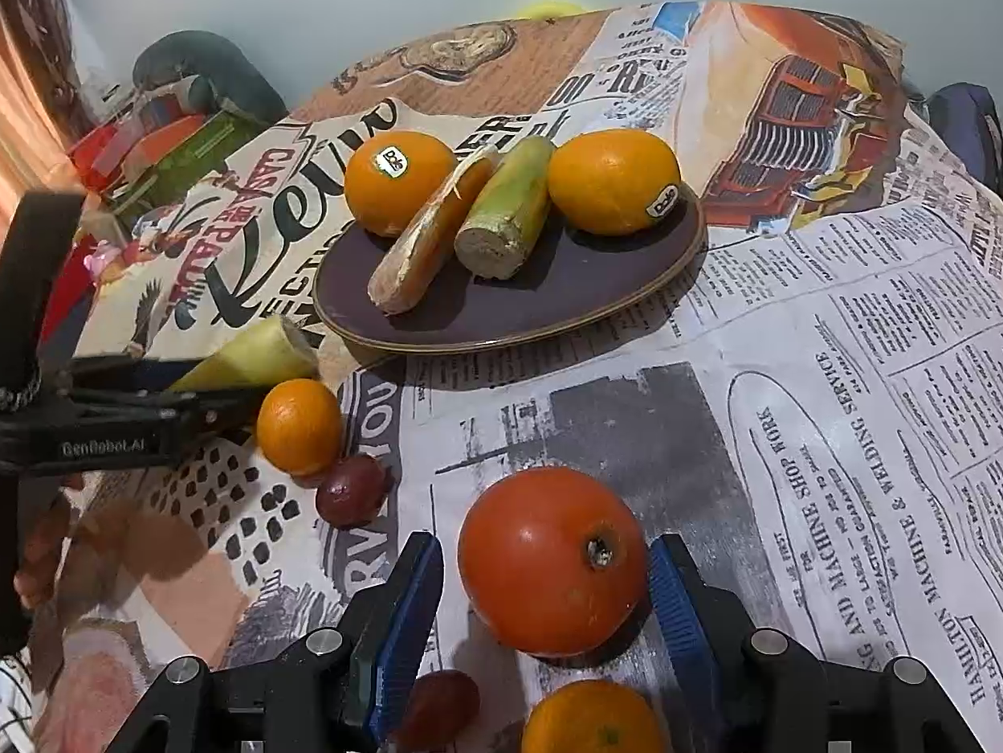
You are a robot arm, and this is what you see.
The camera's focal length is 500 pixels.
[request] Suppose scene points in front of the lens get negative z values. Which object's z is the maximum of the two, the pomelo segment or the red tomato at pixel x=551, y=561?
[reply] The red tomato
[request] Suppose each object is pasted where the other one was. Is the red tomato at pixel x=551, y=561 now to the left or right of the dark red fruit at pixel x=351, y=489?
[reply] Left
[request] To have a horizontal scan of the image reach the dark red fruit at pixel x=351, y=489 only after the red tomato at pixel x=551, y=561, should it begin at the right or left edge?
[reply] Right
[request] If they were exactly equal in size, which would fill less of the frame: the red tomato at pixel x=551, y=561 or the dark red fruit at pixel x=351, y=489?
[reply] The dark red fruit
